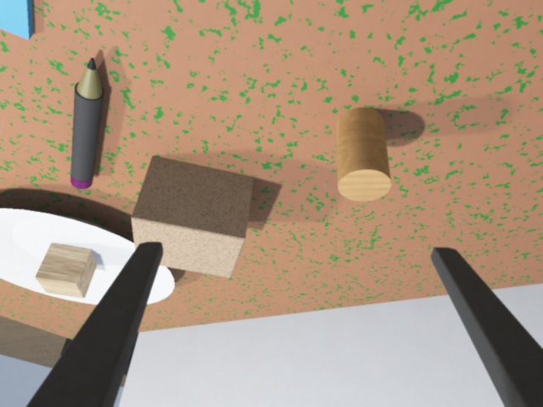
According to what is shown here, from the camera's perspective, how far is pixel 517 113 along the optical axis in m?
0.218

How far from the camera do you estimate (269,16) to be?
0.601 ft

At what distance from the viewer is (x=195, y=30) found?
0.192 meters

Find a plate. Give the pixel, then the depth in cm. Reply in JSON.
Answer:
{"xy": [41, 231], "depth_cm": 37.2}

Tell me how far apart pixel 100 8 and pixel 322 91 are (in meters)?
0.119

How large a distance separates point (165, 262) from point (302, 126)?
14.5cm

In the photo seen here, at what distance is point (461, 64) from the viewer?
7.71 inches

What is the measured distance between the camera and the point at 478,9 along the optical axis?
173 mm

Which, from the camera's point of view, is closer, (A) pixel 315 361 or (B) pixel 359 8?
(B) pixel 359 8

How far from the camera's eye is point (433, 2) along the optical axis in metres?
0.172

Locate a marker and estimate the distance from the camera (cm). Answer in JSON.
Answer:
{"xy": [86, 126], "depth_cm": 23.3}

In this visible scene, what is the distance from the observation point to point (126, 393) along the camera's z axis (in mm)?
794

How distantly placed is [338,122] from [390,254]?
7.02 inches

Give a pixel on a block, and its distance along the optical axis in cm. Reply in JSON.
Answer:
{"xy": [66, 270], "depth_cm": 37.6}

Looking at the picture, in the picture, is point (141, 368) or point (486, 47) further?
point (141, 368)

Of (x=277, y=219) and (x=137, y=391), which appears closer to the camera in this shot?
(x=277, y=219)

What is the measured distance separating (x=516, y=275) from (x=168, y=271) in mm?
337

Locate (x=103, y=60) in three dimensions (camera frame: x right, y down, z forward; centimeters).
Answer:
(-9.2, -7.8, 21.1)

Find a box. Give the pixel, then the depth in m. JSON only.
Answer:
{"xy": [193, 215], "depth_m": 0.254}

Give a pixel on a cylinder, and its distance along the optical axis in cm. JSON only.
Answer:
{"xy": [362, 155], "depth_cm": 20.2}

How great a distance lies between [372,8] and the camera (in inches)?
6.95

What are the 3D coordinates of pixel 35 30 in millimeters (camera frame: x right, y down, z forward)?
(-122, -89, 199)
